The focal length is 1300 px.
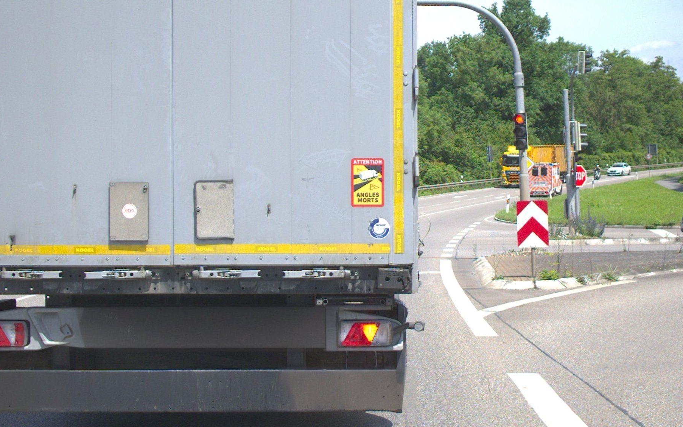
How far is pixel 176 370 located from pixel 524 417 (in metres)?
2.51

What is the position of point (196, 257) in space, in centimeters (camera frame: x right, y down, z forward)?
(-74, 23, 665)

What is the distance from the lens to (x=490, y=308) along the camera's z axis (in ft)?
56.6

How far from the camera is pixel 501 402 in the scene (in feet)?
31.2

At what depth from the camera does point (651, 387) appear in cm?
1022

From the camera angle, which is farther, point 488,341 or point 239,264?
point 488,341

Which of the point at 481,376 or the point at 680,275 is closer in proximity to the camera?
the point at 481,376

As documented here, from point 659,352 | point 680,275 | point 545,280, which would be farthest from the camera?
point 680,275

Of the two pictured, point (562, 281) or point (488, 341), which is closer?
point (488, 341)

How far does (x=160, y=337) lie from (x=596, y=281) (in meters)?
14.9

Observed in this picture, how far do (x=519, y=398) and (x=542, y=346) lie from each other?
11.4 ft

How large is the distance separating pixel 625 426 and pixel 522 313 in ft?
26.9

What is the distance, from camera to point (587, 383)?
10516 mm

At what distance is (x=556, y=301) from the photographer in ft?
59.7

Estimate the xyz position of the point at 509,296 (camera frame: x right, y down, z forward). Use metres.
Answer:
(2.47, 1.22, 19.13)

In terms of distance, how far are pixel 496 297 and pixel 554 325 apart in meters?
4.03

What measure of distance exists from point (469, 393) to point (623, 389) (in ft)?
4.12

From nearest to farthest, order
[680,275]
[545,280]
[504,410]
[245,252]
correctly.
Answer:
[245,252], [504,410], [545,280], [680,275]

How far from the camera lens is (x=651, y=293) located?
62.8 feet

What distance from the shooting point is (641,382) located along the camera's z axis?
414 inches

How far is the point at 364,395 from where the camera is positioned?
674cm

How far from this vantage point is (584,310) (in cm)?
1701

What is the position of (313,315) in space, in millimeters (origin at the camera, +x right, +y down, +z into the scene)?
(-230, 850, 10849)
